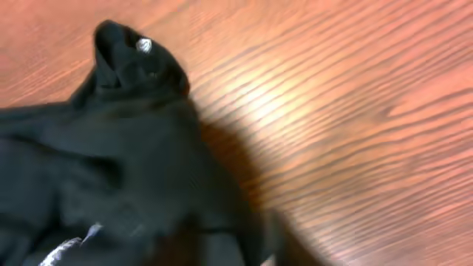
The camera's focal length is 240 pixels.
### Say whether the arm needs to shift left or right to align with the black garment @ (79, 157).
From what I can see, left.

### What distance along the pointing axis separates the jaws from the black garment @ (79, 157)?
Roughly 0.148 m ahead of the tips.

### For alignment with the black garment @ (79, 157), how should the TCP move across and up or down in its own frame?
Shift 0.167 m left and 0.060 m down.

